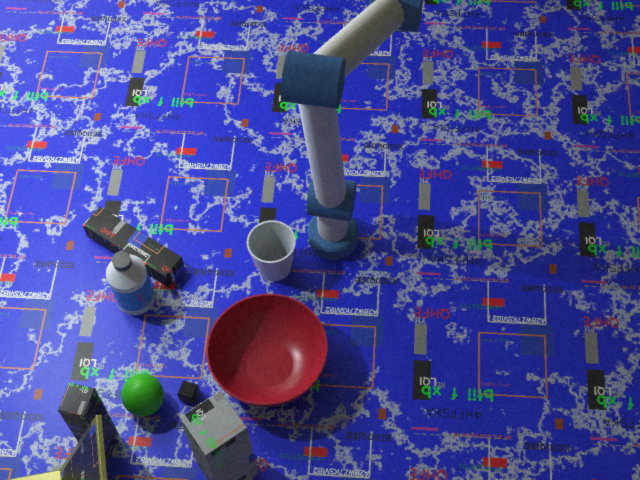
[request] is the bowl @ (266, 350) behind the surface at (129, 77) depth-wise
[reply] no
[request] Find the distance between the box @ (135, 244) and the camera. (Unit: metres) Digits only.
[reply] 1.85
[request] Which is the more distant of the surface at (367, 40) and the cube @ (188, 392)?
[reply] cube @ (188, 392)
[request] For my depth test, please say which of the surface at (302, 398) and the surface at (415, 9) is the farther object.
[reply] surface at (302, 398)
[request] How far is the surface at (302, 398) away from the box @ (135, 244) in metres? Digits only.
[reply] 0.39
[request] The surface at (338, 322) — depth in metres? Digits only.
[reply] 1.82
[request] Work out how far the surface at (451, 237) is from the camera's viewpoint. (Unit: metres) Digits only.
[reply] 1.89
